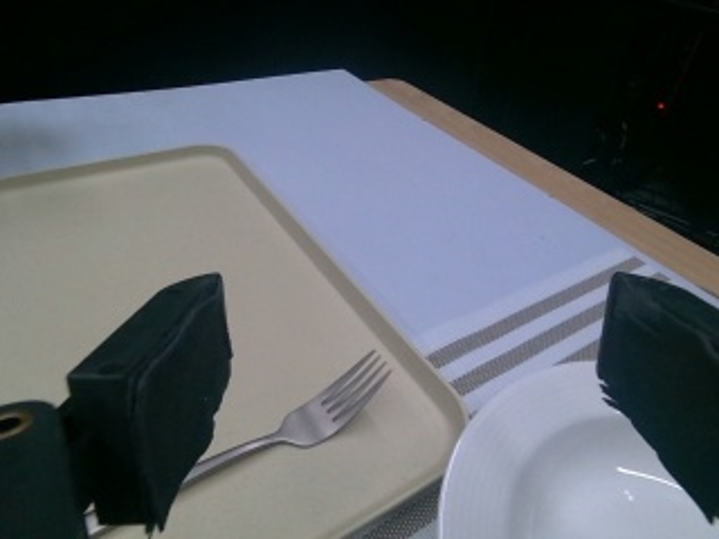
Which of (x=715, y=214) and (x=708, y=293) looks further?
(x=715, y=214)

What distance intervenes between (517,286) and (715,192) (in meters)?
1.695

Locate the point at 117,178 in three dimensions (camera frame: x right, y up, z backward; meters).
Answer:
(-0.213, 0.080, -0.434)

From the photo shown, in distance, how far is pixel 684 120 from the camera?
5.610 ft

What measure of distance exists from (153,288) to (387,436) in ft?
0.601

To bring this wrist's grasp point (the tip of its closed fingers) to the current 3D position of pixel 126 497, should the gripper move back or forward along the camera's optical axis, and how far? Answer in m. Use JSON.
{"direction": "back", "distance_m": 0.047}

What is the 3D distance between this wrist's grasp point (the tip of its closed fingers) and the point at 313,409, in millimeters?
165

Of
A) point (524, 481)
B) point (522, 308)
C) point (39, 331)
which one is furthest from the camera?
point (522, 308)

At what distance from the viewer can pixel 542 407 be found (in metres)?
0.237

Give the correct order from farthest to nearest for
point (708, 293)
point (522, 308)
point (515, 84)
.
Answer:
1. point (515, 84)
2. point (708, 293)
3. point (522, 308)

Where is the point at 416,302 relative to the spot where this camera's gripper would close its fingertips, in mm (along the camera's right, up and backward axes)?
(29, -16, -226)

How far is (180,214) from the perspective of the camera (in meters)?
0.396

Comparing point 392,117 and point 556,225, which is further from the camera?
point 392,117

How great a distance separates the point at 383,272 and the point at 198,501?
0.645ft

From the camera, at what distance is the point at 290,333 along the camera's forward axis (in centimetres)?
30.3

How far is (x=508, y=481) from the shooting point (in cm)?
20.9

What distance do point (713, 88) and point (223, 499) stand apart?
78.48 inches

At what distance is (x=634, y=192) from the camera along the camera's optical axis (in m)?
1.916

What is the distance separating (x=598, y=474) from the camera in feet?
0.764

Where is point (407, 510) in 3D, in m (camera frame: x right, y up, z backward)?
(0.022, -0.112, -0.224)

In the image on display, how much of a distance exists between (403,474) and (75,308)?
0.223 m

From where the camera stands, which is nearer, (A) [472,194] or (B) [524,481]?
(B) [524,481]

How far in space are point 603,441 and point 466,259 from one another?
175mm

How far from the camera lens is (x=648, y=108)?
1.798m

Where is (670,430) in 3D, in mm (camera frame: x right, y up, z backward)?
(49, -25, -75)

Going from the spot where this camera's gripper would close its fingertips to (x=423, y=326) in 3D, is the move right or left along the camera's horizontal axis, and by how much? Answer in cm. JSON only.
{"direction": "right", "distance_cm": 3.1}

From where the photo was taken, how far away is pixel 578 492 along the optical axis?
227 mm
